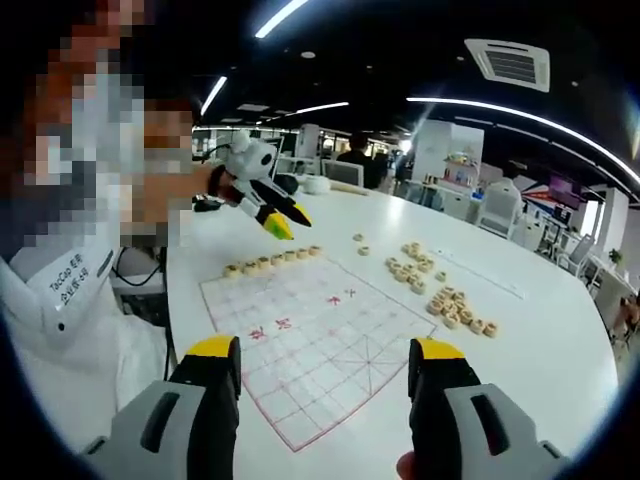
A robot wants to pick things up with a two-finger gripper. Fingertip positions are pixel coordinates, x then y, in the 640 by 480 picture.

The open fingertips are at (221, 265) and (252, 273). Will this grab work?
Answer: No

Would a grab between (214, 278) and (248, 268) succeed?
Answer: No

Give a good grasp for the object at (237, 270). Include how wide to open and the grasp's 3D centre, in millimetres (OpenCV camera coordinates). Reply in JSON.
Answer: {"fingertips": [[221, 269], [243, 276]], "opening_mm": 48, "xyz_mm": [-158, 54, 334]}

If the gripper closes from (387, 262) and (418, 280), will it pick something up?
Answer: No

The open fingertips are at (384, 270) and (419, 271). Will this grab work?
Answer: Yes

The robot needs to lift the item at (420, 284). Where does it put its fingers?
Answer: [[383, 272], [425, 277]]

